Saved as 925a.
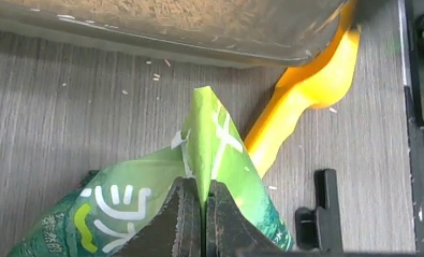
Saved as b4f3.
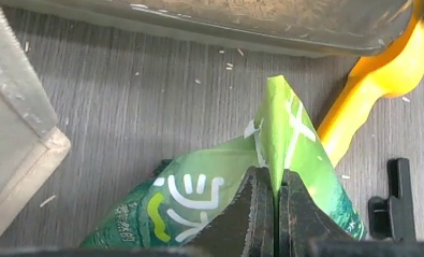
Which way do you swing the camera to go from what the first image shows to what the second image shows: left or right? left
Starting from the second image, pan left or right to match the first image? right
